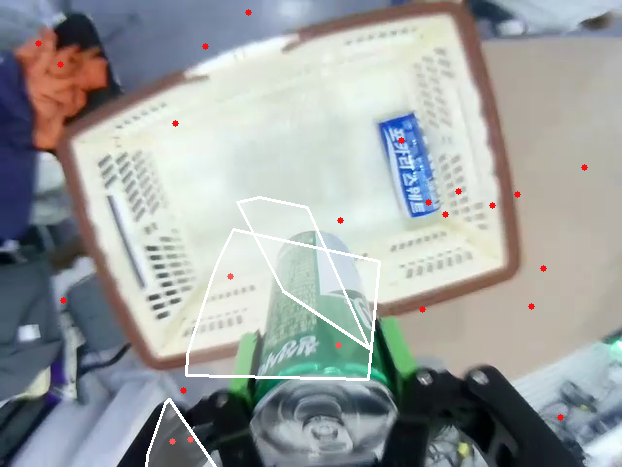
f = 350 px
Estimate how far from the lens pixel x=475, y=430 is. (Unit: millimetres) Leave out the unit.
93
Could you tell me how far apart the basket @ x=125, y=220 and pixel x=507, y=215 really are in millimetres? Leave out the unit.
384
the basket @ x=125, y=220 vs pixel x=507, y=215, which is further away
basket @ x=125, y=220
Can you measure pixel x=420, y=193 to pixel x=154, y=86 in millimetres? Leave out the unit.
324
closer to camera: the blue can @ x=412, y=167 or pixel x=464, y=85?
pixel x=464, y=85
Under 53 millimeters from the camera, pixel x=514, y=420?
no
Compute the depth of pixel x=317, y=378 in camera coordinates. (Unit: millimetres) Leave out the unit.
96
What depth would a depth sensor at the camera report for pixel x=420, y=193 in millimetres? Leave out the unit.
424
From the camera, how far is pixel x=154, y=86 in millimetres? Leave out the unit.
258
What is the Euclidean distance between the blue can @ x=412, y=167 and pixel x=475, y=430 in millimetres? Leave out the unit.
364
